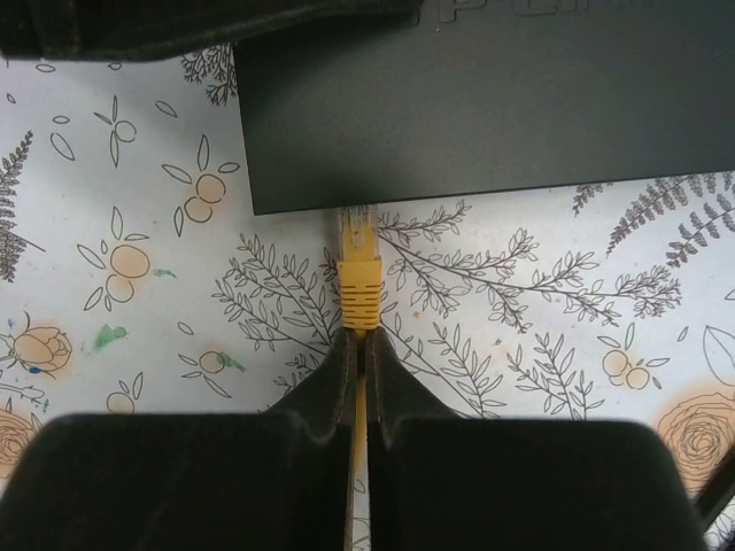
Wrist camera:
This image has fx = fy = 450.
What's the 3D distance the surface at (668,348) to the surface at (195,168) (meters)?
0.172

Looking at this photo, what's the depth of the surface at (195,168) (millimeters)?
144

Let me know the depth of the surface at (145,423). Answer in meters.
0.035

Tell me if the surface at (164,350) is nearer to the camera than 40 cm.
Yes.

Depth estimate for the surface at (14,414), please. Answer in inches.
6.2

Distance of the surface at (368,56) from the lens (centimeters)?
11.2

